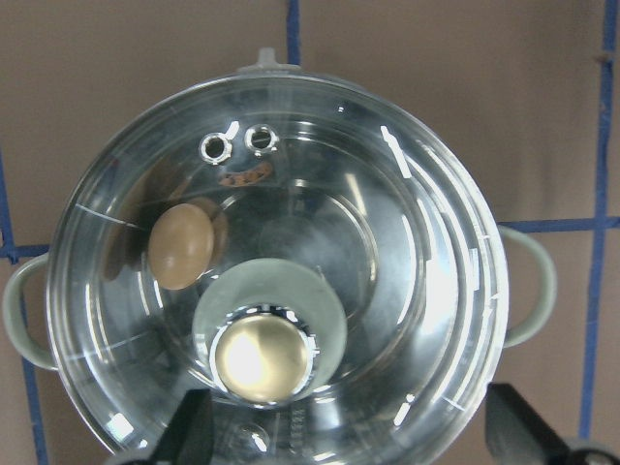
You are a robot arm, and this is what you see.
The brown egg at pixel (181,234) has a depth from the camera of 29.1 cm.
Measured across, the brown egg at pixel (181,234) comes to 4.0 cm.
